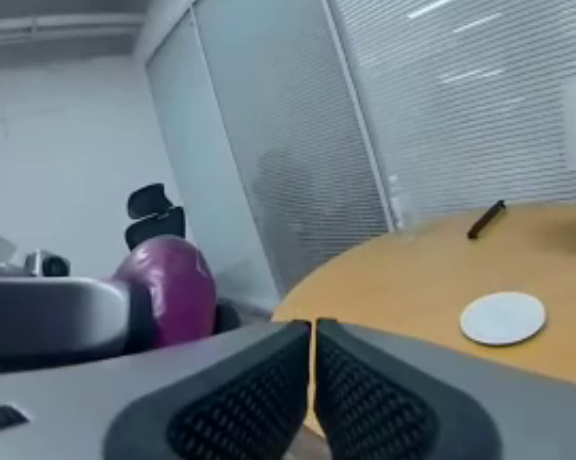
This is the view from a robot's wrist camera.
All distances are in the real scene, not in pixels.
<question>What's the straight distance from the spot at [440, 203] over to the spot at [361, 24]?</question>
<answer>around 82.2 cm</answer>
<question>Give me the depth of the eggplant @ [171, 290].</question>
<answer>around 12.4 cm</answer>
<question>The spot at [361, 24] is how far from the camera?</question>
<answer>around 114.2 cm</answer>
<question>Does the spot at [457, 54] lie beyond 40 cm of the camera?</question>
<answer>yep</answer>
